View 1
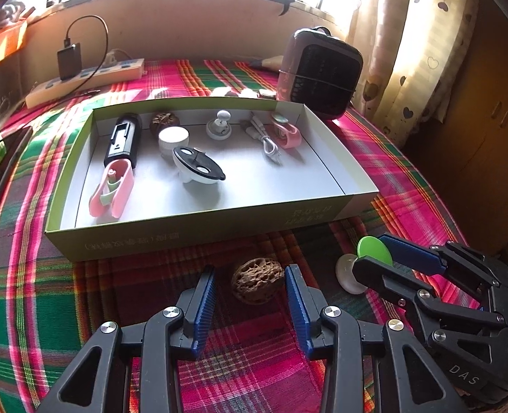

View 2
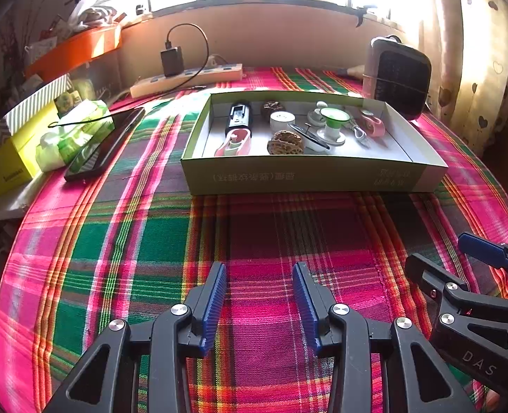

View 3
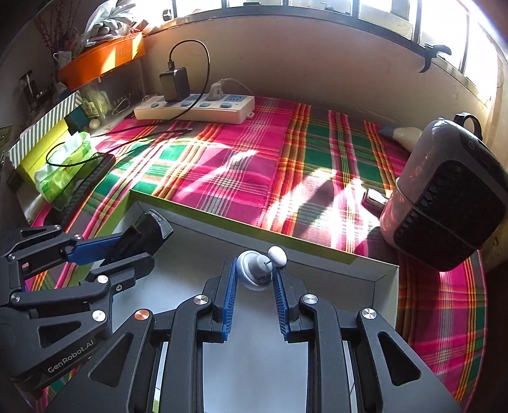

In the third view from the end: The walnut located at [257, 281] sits 11 cm from the camera.
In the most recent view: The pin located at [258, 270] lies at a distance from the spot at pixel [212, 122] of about 27 cm.
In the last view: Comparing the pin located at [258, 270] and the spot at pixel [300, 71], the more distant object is the spot at pixel [300, 71].
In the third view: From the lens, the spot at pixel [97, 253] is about 11 cm away.
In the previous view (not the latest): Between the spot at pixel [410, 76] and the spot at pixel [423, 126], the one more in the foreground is the spot at pixel [410, 76].
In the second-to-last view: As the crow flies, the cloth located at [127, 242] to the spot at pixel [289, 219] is 12 cm.
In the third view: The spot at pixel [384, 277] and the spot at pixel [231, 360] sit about 13 cm from each other.
